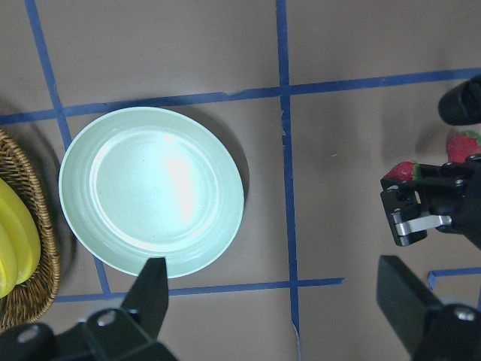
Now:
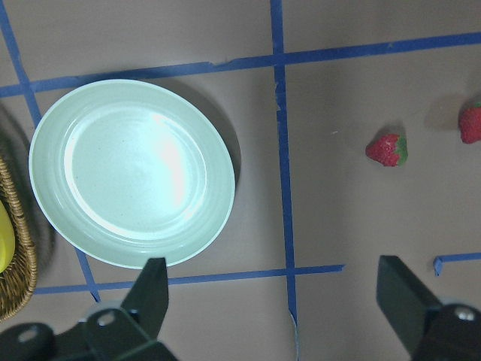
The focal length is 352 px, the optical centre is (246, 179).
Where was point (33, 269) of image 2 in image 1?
[56, 277]
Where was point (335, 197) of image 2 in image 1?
[335, 214]
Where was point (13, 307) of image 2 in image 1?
[35, 314]
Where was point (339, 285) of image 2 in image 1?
[339, 297]
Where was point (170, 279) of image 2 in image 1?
[181, 288]
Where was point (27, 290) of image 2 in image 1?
[49, 297]
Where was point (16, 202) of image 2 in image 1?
[46, 215]
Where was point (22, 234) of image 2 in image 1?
[48, 244]
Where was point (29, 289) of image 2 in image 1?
[51, 296]
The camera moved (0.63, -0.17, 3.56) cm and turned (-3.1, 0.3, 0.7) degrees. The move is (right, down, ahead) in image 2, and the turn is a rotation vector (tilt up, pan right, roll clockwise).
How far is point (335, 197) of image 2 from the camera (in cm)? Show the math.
In image 1: (335, 214)
Lens distortion: small
Without the rotation = (335, 214) rotated by (3.1, -0.3, -0.7) degrees = (333, 194)
Disparity in y = 194 - 197 = -3 px, too small to triangulate
Depth ≈ 37.2 cm
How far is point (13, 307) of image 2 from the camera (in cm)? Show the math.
In image 1: (35, 314)
Lens distortion: small
Without the rotation = (35, 314) rotated by (3.1, -0.3, -0.7) degrees = (38, 295)
Disparity in x = 38 - 13 = 25 px
Pixels from centre = 38 - 246 = -208 px
Depth = (focal length × move right - pixels from centre × move ahead) / disparity = (352 × 0.63 - (-208) × 3.56) / 25 = (221.76 - (-740.48)) / 25 = 962.24 / 25 = 38.5 cm
